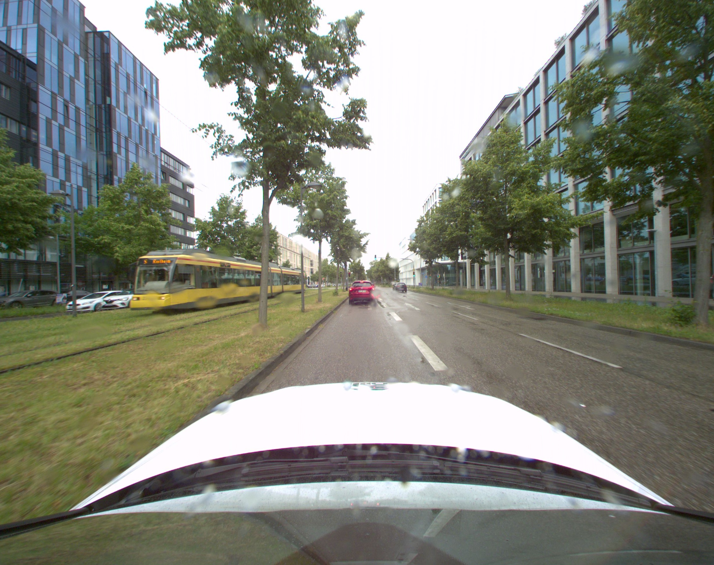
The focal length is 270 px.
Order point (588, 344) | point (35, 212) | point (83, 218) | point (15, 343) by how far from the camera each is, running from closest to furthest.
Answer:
point (588, 344)
point (15, 343)
point (35, 212)
point (83, 218)

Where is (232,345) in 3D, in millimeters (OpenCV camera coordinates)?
(-2850, 1401, 5895)

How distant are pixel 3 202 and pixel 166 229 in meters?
9.17

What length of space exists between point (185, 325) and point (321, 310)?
5184 mm

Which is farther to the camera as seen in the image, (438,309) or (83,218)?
(83,218)

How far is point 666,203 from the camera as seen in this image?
9.04m

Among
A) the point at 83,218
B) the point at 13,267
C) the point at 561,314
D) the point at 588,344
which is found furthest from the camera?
the point at 13,267

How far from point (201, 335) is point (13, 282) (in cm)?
4130

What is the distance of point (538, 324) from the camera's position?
9.18 m

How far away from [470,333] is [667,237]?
3783 centimetres

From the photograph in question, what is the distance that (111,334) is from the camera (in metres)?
7.81

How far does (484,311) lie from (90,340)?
1488 centimetres

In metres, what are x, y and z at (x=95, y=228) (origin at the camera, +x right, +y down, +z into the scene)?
(-24.46, -4.71, 24.52)

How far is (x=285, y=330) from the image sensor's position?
7.58 meters

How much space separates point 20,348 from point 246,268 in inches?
554

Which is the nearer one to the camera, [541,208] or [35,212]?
[541,208]

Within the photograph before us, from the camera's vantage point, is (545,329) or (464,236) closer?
(545,329)

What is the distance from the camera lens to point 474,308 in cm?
1500

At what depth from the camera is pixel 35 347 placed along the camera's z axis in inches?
255

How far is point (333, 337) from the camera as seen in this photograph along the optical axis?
7.29m

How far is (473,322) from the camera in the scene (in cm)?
969

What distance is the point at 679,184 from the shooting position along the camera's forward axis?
7585mm

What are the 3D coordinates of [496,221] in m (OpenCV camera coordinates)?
(9.38, -4.08, 18.63)
